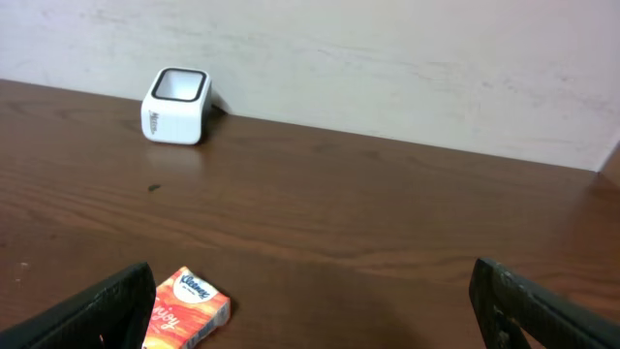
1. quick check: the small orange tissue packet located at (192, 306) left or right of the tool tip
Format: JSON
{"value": "left"}
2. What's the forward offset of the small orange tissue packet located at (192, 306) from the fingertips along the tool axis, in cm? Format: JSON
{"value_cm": 9.2}
